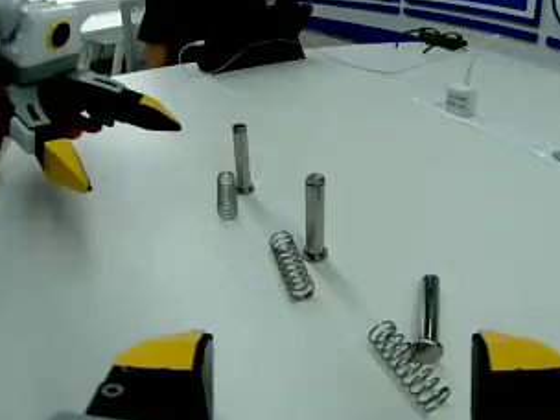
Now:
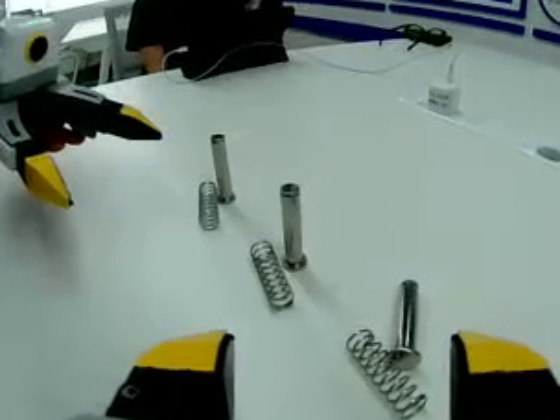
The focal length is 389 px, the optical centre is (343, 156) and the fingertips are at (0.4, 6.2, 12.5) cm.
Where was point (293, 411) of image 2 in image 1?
[313, 402]
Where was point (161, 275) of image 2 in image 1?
[177, 263]
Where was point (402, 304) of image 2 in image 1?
[423, 298]
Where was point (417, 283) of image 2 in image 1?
[438, 278]
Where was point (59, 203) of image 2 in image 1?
[77, 188]
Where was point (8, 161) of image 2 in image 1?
[26, 144]
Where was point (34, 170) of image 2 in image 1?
[52, 154]
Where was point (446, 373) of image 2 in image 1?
[467, 371]
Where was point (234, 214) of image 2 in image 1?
[253, 205]
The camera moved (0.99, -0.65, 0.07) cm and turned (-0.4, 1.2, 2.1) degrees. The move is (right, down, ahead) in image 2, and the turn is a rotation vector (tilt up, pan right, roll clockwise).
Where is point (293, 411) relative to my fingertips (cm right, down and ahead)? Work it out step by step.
Same point in image 1: (313, 402)
Lens distortion: too large to triangulate
Depth by eye: about 15.0 cm
Right of the camera: about -2.3 cm
Down from the camera: about 11.8 cm
From the fingertips = (right, down, depth) - fingertips = (-2.3, 11.8, 15.0) - (0.4, 6.2, 12.5) = (-2.7, 5.6, 2.5) cm
If I closed now, would that point be between the fingertips? no
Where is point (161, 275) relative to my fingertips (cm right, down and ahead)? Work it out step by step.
Same point in image 1: (177, 263)
Lens distortion: too large to triangulate
Depth by eye: about 22.7 cm
Right of the camera: about -12.0 cm
Down from the camera: about 7.8 cm
From the fingertips = (right, down, depth) - fingertips = (-12.0, 7.8, 22.7) - (0.4, 6.2, 12.5) = (-12.4, 1.6, 10.2) cm
If I closed now, would that point be between the fingertips? no
